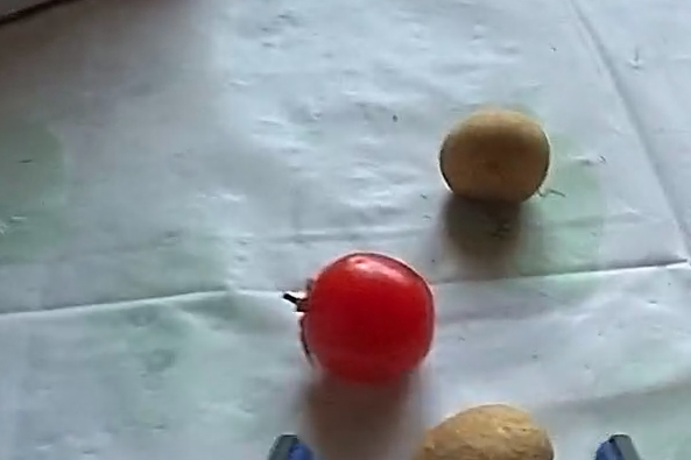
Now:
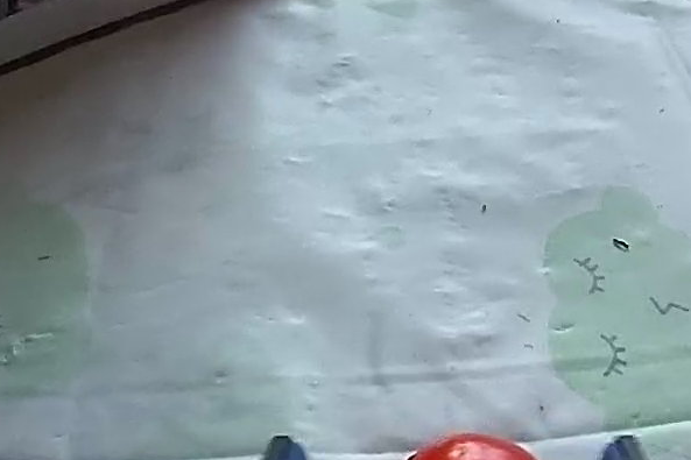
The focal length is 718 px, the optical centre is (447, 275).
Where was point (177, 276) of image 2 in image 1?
[138, 169]
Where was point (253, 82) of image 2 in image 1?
[208, 29]
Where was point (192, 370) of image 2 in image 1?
[146, 235]
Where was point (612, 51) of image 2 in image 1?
[516, 6]
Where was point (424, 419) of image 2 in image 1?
hidden
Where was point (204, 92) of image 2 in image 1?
[166, 38]
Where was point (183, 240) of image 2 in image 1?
[144, 143]
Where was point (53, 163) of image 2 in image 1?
[35, 93]
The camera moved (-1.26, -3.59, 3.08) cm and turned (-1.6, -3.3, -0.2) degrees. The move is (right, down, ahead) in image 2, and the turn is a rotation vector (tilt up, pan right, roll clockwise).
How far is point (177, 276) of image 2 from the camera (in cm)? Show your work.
Same point in image 1: (138, 169)
Lens distortion: too large to triangulate
Estimated depth ≈ 16.2 cm
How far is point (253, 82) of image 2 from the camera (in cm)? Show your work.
Same point in image 1: (208, 29)
Lens distortion: too large to triangulate
Estimated depth ≈ 20.7 cm
